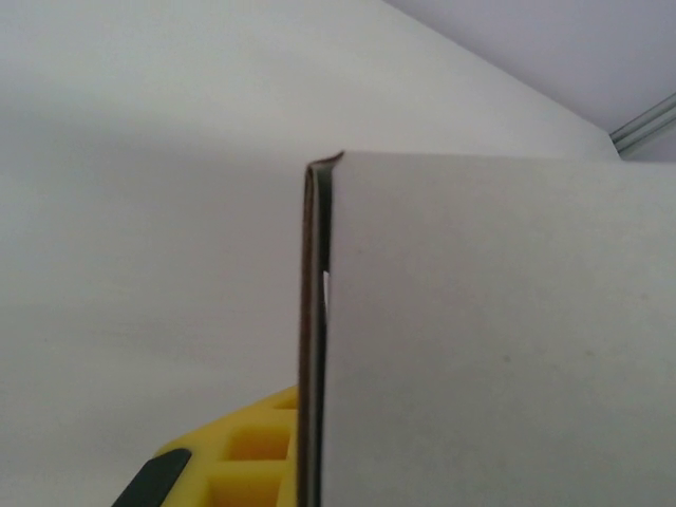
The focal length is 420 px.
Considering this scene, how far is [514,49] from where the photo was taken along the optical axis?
0.59m

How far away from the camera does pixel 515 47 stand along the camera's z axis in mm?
585

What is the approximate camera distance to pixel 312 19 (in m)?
0.37

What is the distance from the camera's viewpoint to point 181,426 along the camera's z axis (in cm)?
18.0

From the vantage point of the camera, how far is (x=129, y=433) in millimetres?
169

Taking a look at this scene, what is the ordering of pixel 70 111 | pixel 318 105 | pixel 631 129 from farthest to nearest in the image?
pixel 631 129 → pixel 318 105 → pixel 70 111

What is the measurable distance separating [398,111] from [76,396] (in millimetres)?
334

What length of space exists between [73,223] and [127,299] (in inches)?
1.73

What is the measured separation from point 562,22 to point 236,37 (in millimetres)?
476

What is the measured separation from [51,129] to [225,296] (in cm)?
12.0

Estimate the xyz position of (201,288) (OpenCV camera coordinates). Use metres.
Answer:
(-0.068, 0.018, 0.212)

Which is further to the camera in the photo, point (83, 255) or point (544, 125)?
point (544, 125)

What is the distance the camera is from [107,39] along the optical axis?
0.25m

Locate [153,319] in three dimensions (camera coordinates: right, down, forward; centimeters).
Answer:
(-8.4, 3.1, 19.3)

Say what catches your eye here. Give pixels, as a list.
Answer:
- card [486,338]

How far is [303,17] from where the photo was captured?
14.55 inches

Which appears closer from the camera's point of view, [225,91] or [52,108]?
[52,108]

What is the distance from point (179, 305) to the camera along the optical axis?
0.20 m
